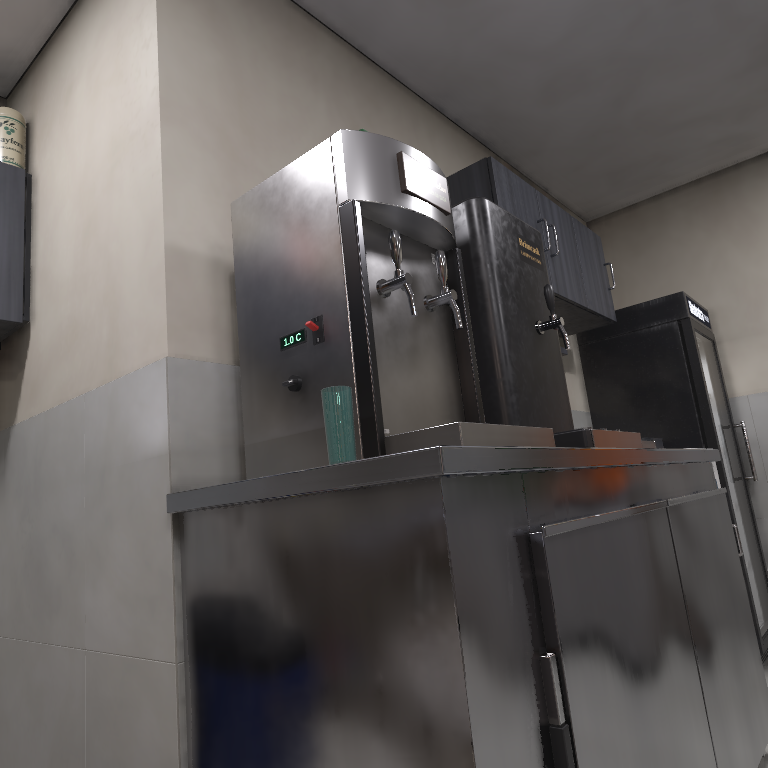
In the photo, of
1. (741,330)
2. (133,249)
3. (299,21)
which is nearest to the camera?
(133,249)

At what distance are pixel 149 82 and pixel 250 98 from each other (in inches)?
12.84

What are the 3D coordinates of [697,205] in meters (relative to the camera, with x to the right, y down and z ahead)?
(1.967, -1.120, 3.735)

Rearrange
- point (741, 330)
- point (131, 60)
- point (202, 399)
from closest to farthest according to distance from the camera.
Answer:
point (202, 399), point (131, 60), point (741, 330)

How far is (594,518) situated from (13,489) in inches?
73.46

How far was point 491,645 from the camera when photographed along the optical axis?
0.931m

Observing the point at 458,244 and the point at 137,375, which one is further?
the point at 458,244

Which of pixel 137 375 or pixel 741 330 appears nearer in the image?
pixel 137 375

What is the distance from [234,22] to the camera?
1.886 meters

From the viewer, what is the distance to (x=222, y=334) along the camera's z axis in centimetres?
159.5

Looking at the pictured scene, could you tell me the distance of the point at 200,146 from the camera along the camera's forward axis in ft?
5.491

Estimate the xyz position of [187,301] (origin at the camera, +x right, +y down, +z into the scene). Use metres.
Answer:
(-0.506, -0.212, 1.532)

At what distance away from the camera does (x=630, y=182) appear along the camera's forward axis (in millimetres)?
3699

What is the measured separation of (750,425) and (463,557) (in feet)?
10.544

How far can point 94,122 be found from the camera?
6.114ft

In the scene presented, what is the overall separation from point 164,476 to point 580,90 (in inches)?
100.47

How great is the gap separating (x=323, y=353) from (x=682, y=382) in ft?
8.403

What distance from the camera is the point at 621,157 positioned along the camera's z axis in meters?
3.402

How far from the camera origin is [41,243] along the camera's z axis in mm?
2067

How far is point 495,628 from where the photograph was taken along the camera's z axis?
3.114 feet

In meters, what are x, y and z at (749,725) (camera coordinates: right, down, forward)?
(1.126, 1.052, 1.834)

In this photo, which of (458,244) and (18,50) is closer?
(458,244)

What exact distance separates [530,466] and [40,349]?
1.698 metres
